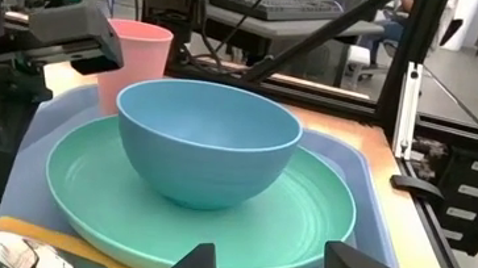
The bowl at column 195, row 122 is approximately 124 mm in width.
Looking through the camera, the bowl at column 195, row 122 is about 407 mm away.
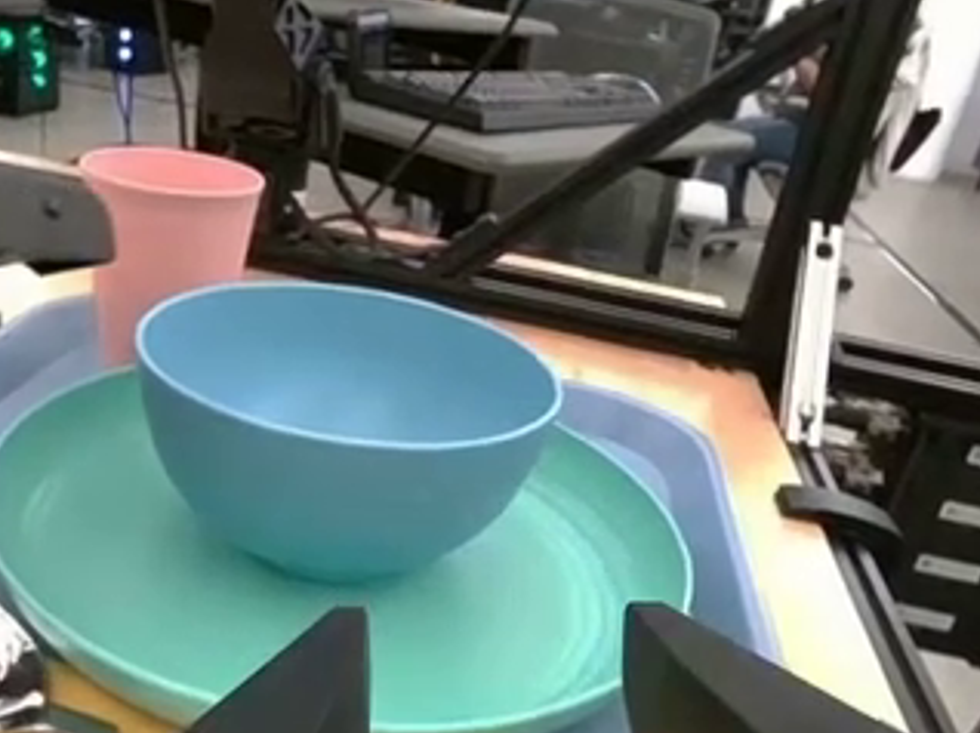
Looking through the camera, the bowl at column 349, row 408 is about 416 mm away.
